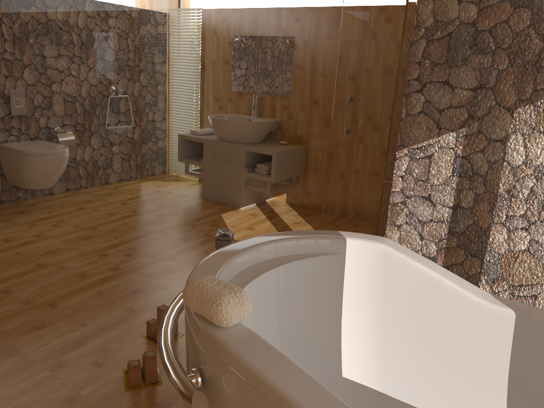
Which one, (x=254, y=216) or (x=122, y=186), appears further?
(x=122, y=186)

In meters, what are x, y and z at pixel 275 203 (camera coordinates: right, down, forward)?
(0.04, -0.01, 4.48)

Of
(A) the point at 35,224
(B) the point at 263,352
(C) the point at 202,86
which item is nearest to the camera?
(B) the point at 263,352

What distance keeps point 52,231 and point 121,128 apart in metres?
1.64

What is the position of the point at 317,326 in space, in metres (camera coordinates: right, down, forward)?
(0.16, 0.43, 1.63)

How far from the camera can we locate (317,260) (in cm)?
160

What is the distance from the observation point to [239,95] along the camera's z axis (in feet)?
15.1

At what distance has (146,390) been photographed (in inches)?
71.8

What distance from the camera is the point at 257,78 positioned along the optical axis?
4.44 meters

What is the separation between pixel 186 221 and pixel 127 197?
0.87 m

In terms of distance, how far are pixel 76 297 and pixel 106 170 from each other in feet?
7.91

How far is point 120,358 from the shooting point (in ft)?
6.58

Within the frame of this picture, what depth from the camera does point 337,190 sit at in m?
3.40

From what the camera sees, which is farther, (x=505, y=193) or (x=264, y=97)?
(x=264, y=97)

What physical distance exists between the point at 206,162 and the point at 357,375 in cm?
302

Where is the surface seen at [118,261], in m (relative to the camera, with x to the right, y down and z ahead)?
(-0.97, 0.36, 2.96)

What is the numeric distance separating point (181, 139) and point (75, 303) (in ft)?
7.71

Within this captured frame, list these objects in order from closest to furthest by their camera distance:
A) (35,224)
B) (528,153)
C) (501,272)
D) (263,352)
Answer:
1. (263,352)
2. (528,153)
3. (501,272)
4. (35,224)

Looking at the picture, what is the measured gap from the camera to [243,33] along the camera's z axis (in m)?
4.44

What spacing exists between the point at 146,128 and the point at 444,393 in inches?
165

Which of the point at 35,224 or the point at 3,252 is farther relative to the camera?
the point at 35,224

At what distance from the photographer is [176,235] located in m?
3.47

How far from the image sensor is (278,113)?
173 inches
